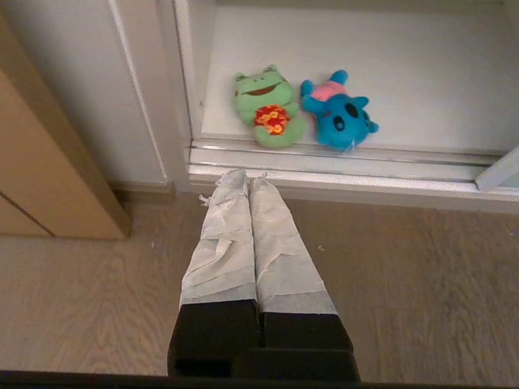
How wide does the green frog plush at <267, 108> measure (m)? 0.115 meters
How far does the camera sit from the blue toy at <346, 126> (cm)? 67.9 centimeters
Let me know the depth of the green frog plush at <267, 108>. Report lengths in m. 0.717 meters
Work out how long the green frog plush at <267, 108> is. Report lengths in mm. 166 millimeters
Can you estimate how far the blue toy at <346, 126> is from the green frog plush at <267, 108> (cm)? 15.9 centimeters
